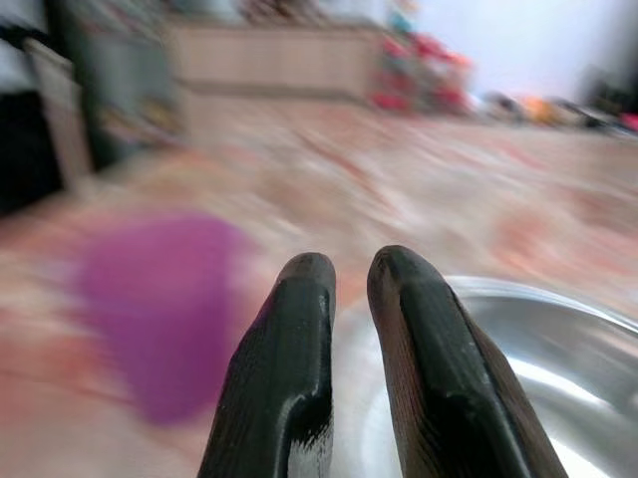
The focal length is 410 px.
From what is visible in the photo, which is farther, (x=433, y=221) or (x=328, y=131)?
(x=328, y=131)

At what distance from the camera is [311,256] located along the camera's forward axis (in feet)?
0.321

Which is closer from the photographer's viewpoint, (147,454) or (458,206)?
(147,454)

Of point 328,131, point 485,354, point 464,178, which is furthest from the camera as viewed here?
point 328,131

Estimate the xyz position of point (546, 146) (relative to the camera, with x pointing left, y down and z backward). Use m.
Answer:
(-0.439, -0.184, -0.788)

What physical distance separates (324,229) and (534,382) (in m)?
0.221

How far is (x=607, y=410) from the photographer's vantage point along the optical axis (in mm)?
183

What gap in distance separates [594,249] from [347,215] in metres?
0.231

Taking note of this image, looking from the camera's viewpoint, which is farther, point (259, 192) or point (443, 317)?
point (259, 192)

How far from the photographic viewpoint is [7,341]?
23.1cm

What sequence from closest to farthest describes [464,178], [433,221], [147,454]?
1. [147,454]
2. [433,221]
3. [464,178]

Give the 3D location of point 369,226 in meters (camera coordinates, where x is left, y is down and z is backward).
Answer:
(-0.044, -0.013, -0.389)

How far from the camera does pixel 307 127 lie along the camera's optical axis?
0.794m

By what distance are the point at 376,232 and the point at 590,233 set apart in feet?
0.716

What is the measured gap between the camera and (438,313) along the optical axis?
2.68 inches

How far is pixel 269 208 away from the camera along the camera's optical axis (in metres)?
0.415

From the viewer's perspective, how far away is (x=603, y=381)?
0.613 ft

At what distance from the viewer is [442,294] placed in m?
0.074

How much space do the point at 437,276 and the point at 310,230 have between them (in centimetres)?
29.2

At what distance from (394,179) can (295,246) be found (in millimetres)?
218

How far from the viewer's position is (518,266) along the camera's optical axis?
33.4cm

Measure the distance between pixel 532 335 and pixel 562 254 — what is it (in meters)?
0.190

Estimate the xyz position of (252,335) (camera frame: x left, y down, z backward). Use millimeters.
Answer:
(12, 16, -69)
